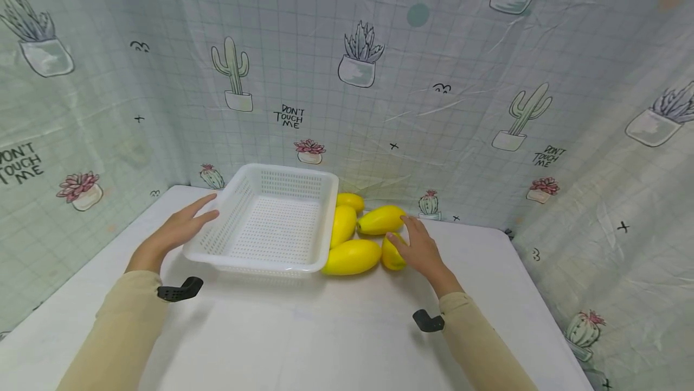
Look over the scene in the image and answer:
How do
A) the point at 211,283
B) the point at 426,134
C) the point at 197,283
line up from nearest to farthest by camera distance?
the point at 197,283 < the point at 211,283 < the point at 426,134

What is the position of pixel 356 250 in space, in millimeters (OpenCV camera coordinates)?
(15, 133, 579)

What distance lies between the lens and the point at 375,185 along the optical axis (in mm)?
721

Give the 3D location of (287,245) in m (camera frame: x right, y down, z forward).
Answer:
(-0.152, 0.129, 0.621)

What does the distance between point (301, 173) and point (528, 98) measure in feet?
1.84

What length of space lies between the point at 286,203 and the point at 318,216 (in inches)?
4.13

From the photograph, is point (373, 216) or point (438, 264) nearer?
point (438, 264)

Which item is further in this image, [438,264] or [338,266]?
[338,266]

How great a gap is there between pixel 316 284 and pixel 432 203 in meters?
0.42

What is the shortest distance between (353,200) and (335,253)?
0.20 metres

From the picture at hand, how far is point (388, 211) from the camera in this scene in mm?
658

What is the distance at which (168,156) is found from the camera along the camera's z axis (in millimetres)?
701

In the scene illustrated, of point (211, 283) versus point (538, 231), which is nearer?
point (211, 283)

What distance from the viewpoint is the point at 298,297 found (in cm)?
52.0

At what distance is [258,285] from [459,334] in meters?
0.38

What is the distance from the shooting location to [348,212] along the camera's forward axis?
65.1cm

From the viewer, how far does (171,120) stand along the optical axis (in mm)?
617

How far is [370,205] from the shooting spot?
2.542 feet

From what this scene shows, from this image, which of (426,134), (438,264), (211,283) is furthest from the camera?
(426,134)

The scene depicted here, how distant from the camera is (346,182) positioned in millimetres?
717

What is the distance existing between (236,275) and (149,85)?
0.51 meters

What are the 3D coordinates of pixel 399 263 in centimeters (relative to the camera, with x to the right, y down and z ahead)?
(11.6, 16.7, 58.8)

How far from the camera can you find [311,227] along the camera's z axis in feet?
2.21
